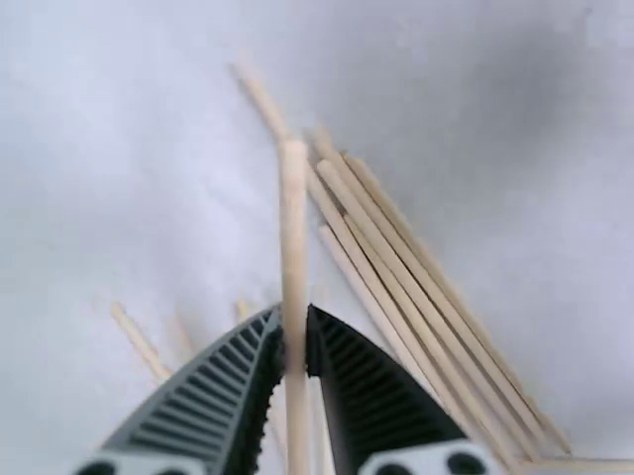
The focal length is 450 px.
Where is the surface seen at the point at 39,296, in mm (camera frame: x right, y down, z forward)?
(-106, 25, 178)

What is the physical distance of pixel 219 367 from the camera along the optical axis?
0.344 feet

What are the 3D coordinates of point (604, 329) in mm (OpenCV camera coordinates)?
(126, 41, 191)

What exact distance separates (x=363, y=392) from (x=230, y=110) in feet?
0.296

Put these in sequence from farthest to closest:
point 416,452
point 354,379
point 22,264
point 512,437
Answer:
point 512,437, point 22,264, point 354,379, point 416,452

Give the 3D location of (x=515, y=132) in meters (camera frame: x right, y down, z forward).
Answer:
(0.066, -0.032, 0.144)

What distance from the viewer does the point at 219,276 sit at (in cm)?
17.3

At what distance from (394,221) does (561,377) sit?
0.389ft

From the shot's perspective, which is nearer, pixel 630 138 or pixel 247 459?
pixel 247 459

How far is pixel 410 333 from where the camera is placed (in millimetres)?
188

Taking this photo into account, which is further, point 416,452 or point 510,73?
point 510,73

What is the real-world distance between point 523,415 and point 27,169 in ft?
0.773

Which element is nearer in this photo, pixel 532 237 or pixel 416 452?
pixel 416 452

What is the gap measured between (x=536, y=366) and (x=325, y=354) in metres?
0.131

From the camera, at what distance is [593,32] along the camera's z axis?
0.128 meters

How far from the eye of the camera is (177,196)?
155 mm

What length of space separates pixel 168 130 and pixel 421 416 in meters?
0.109

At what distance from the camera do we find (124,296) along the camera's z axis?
17.8 cm

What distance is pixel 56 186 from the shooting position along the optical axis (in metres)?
0.152

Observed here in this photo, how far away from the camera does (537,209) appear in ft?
0.522

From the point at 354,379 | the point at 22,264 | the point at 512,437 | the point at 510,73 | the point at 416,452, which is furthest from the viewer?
the point at 512,437

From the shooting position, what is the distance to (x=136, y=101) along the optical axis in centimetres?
13.7
